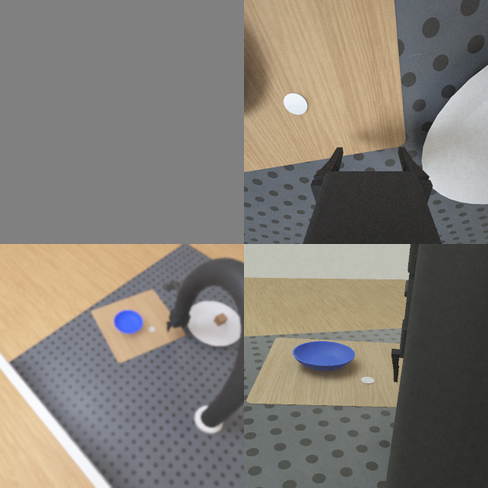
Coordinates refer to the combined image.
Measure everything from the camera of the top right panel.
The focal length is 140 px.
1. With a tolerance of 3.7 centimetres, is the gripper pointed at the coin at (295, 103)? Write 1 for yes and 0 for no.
0
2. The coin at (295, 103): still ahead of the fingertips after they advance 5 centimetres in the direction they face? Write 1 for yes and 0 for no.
0
